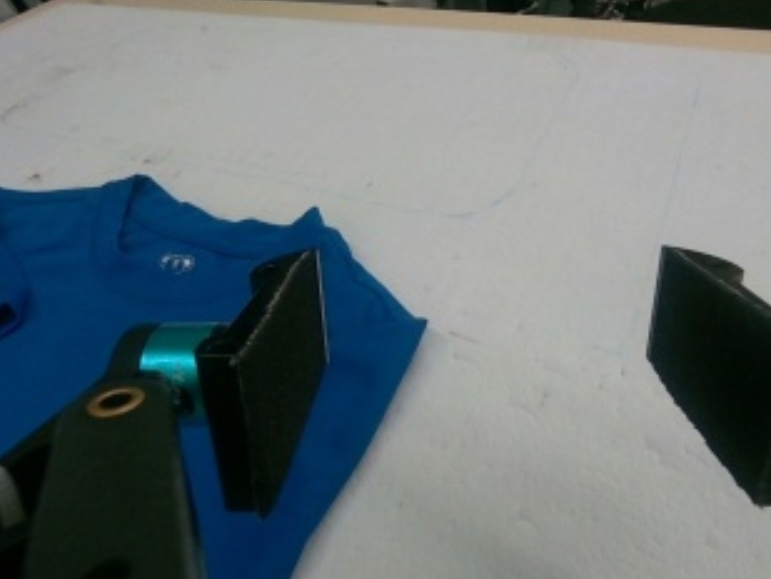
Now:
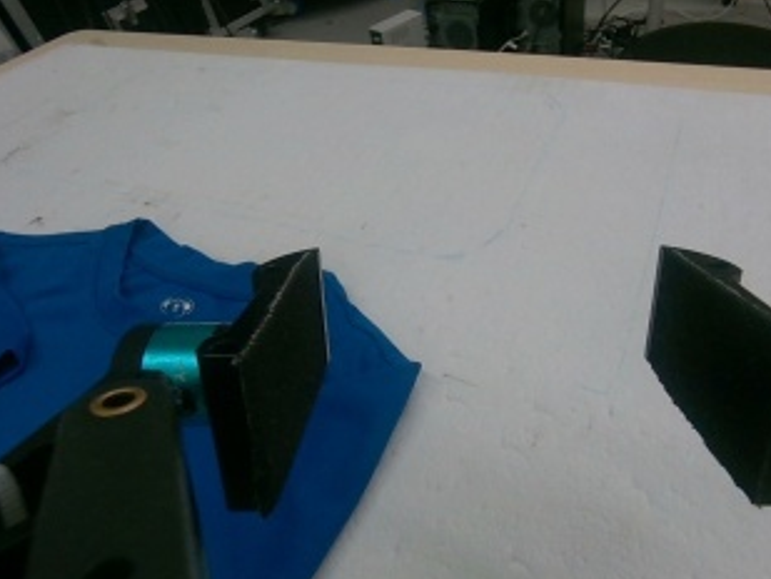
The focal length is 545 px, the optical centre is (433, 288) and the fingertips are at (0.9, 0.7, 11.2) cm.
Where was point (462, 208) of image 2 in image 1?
[471, 167]
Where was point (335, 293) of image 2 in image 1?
[339, 251]
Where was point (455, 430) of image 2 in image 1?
[461, 388]
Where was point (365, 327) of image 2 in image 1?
[370, 284]
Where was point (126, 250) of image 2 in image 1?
[124, 207]
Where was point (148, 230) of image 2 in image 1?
[148, 188]
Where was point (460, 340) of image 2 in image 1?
[468, 299]
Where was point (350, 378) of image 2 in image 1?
[355, 332]
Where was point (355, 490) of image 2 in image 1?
[358, 447]
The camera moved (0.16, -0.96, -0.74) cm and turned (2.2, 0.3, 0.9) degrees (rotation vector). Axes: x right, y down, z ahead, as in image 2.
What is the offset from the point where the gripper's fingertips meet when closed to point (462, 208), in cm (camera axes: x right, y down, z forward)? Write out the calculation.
Match in image 1: (471, 167)
Lens distortion: small
Without the rotation = (471, 167) rotated by (-2.2, -0.3, -0.9) degrees = (466, 188)
Parallax in y = 188 − 208 = -20 px
Pixels from centre = 188 − 288 = -100 px
Depth = (focal length × move down − pixels from centre × move ahead) / parallax = (545 × (-0.96) − (-100) × (-0.74)) / (-20) = (-523.2 − 74) / (-20) = -597.2 / (-20) = 29.9 cm
Right of the camera = (x − centre x) × depth / focal length = (462 − 433) × 29.9 / 545 = 1.6 cm
Down from the camera = (y − centre y) × depth / focal length = (208 − 288) × 29.9 / 545 = -4.4 cm
Offset = (right, down, depth) − fingertips = (1.6, -4.4, 29.9) − (0.9, 0.7, 11.2) = (0.7, -5.1, 18.7) cm
Between the fingers? no
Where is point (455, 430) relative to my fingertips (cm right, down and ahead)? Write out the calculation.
Match in image 1: (461, 388)
Lens distortion: small
Without the rotation = (461, 388) rotated by (-2.2, -0.3, -0.9) degrees = (460, 409)
Parallax in y = 409 − 430 = -21 px
Pixels from centre = 409 − 288 = 121 px
Depth = (focal length × move down − pixels from centre × move ahead) / parallax = (545 × (-0.96) − 121 × (-0.74)) / (-21) = (-523.2 − (-89.54)) / (-21) = -433.66 / (-21) = 20.7 cm
Right of the camera = (x − centre x) × depth / focal length = (455 − 433) × 20.7 / 545 = 0.8 cm
Down from the camera = (y − centre y) × depth / focal length = (430 − 288) × 20.7 / 545 = 5.4 cm
Offset = (right, down, depth) − fingertips = (0.8, 5.4, 20.7) − (0.9, 0.7, 11.2) = (-0.1, 4.7, 9.5) cm
Between the fingers? no
